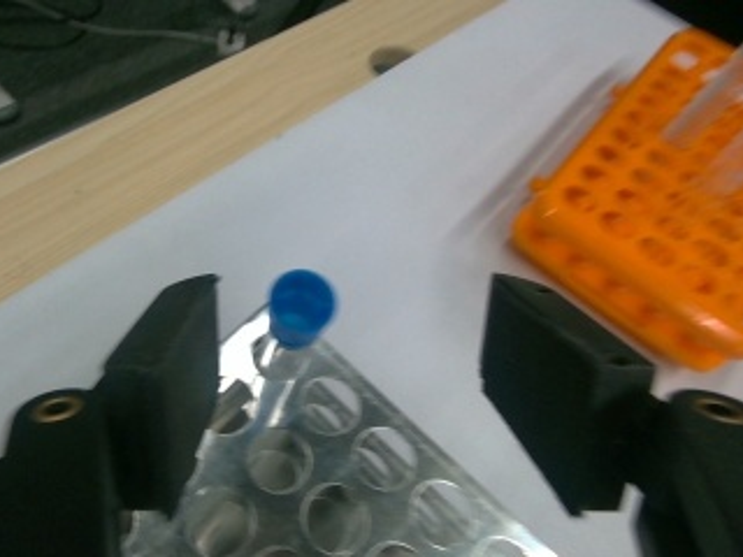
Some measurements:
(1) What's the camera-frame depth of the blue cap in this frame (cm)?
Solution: 12 cm
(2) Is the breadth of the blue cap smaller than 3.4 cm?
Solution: yes
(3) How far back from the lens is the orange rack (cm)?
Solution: 26 cm
